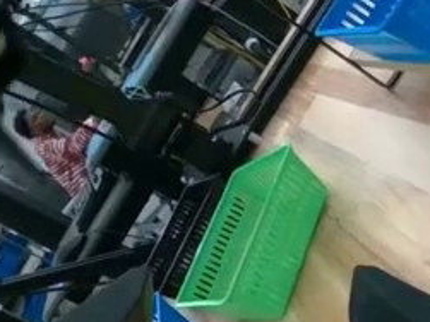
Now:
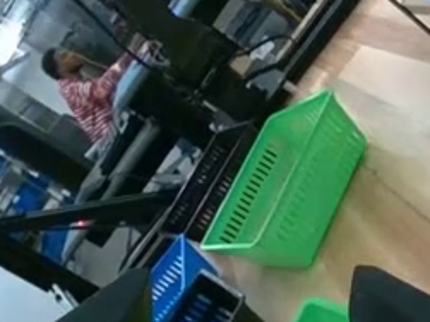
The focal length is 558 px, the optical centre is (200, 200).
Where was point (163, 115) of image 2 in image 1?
[135, 170]
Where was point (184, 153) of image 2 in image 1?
[159, 205]
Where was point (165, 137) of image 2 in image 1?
[139, 192]
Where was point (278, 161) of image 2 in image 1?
[245, 214]
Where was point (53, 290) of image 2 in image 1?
out of view
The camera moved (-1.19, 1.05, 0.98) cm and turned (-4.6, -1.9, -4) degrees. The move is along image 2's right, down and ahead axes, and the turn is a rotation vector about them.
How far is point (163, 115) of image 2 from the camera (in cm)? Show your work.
In image 1: (135, 170)
Lens distortion: small
With the camera's turn undone = (135, 170) rotated by (4.6, 1.9, 4) degrees = (157, 121)
Disparity in x = 157 − 163 = -6 px, too small to triangulate
Estimated depth ≈ 120.9 cm
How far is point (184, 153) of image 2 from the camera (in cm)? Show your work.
In image 1: (159, 205)
Lens distortion: small
With the camera's turn undone = (159, 205) rotated by (4.6, 1.9, 4) degrees = (179, 158)
Disparity in x = 179 − 184 = -5 px, too small to triangulate
Estimated depth ≈ 126.4 cm
